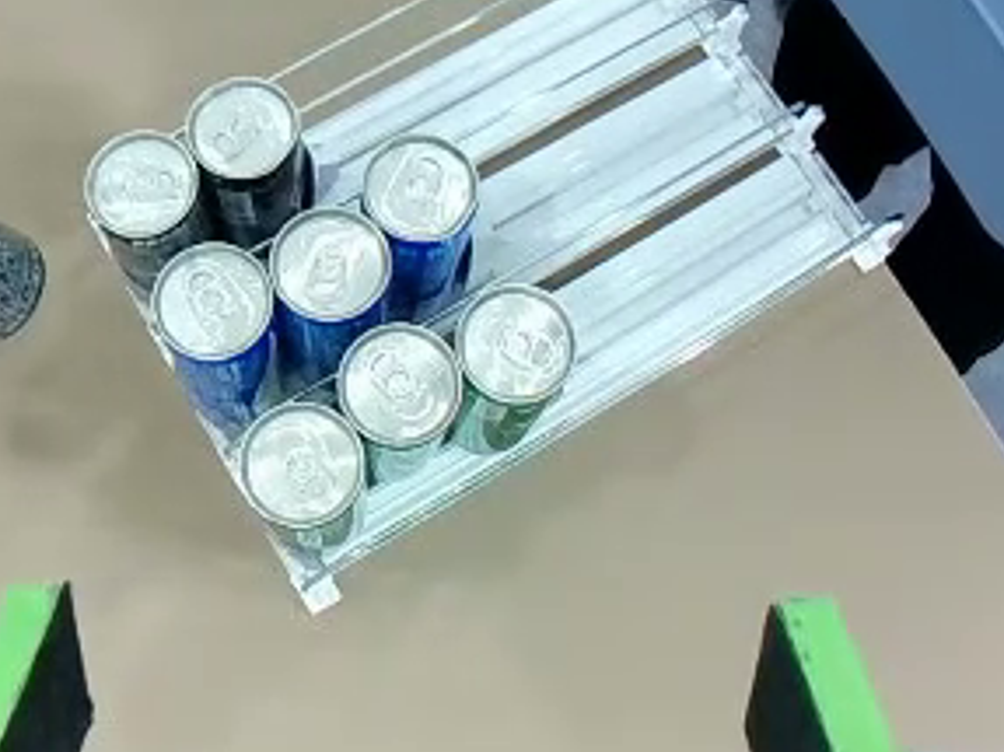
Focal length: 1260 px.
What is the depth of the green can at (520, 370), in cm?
52.8
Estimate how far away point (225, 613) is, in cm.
62.3
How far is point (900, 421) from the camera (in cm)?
66.2
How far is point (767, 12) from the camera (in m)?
1.772
